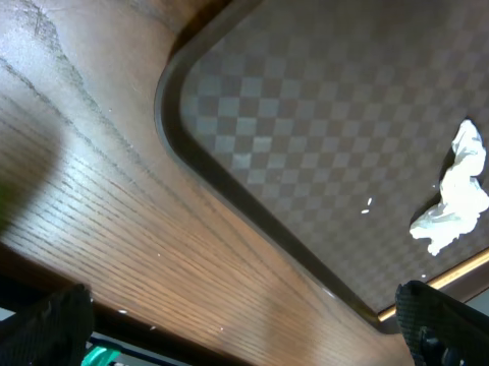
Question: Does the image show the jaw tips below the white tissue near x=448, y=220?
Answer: Yes.

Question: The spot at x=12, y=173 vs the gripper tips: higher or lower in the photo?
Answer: The spot at x=12, y=173 is higher in the photo.

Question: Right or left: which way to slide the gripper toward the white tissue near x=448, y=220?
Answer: Going by the photo, right.

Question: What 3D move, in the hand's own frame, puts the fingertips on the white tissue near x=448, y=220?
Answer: It's 182 mm right, 84 mm down and 175 mm forward.

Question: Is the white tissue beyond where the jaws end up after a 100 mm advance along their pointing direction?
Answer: Yes.

